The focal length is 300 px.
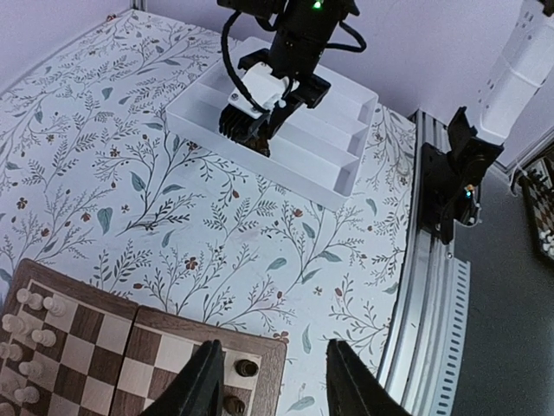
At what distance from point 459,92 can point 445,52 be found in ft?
0.315

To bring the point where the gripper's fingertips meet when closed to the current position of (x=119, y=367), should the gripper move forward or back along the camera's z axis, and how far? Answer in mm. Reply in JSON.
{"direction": "forward", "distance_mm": 114}

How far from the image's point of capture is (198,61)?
1.566 feet

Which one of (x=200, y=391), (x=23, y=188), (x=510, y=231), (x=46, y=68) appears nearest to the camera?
(x=200, y=391)

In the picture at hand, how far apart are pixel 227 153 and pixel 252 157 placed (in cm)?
3.6

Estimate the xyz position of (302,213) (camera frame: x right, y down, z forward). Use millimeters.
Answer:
(35, 12, 367)

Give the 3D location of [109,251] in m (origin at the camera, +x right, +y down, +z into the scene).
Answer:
(-0.178, 0.052, 0.282)

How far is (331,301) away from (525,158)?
59.5 cm

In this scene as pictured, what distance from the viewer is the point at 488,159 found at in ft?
1.093

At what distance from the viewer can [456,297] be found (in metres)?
0.355

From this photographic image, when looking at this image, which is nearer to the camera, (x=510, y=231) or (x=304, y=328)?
(x=304, y=328)

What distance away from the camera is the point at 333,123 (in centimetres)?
45.6

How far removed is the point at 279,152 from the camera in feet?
1.333

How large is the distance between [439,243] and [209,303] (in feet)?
1.108

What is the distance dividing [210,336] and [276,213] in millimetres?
167

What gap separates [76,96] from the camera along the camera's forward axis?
14.82 inches

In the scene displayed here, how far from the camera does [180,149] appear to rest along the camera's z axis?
0.372m

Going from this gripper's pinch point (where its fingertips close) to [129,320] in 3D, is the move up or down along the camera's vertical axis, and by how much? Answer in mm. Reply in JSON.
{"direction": "down", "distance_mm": 54}

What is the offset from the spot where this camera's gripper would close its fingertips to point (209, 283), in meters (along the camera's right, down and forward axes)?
(-0.068, 0.031, 0.201)

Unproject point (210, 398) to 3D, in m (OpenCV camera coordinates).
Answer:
(-0.021, 0.064, 0.082)

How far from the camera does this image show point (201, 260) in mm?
305

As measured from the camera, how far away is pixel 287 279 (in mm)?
318

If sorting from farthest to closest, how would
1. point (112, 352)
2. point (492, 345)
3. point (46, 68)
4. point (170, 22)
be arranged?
point (170, 22)
point (46, 68)
point (492, 345)
point (112, 352)

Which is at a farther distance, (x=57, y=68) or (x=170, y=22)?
(x=170, y=22)

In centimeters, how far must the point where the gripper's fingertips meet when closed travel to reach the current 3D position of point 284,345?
18.4

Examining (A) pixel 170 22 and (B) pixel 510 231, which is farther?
(A) pixel 170 22

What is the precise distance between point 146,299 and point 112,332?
0.054 metres
